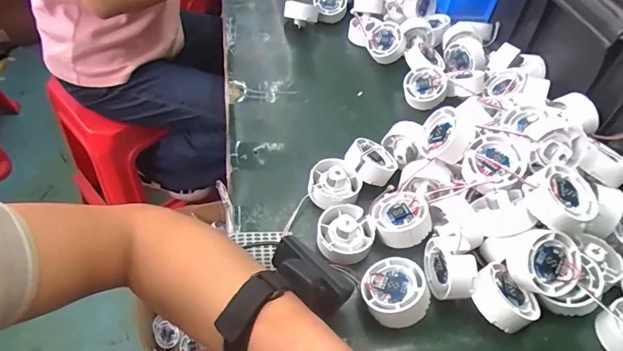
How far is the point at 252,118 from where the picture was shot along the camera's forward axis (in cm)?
49.8

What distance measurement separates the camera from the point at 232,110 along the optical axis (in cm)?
50.0

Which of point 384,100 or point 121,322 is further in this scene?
point 121,322

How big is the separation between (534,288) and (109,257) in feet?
1.132

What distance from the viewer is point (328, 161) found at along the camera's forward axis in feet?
1.426

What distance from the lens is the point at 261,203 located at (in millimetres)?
423

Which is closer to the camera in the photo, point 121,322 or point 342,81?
point 342,81

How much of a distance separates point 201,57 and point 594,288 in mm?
937

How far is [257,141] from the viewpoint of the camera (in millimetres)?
483

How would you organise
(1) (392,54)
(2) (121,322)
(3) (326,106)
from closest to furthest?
(3) (326,106), (1) (392,54), (2) (121,322)

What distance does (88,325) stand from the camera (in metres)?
1.038

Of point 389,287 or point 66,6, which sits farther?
point 66,6

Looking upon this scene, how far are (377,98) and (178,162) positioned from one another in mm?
634

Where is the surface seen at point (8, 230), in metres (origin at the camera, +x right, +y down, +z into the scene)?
(-0.199, 0.036, 0.261)

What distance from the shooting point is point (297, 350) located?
258mm

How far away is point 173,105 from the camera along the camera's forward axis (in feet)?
2.800

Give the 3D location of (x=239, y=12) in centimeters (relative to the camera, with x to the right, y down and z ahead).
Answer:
(-12.3, -27.9, 68.1)

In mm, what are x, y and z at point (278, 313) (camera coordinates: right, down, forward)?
(-23, 96, 277)

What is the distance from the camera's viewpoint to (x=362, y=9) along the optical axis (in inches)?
26.01

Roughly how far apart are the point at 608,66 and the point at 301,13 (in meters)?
0.412

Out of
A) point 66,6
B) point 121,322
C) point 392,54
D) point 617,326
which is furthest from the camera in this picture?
point 121,322

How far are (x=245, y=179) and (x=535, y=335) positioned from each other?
1.029 feet

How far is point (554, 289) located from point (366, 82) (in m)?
0.353
